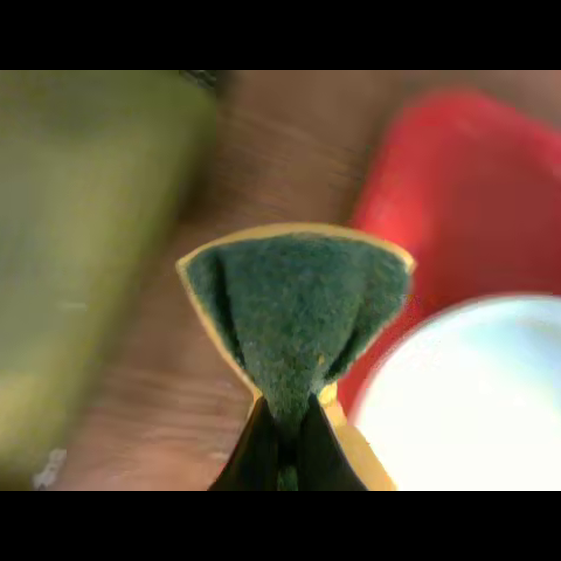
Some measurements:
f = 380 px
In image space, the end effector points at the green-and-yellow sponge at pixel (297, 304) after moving up.
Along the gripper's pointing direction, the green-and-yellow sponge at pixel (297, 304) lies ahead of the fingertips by 0.6 centimetres.
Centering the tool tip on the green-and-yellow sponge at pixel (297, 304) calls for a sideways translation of 0.2 centimetres to the right.
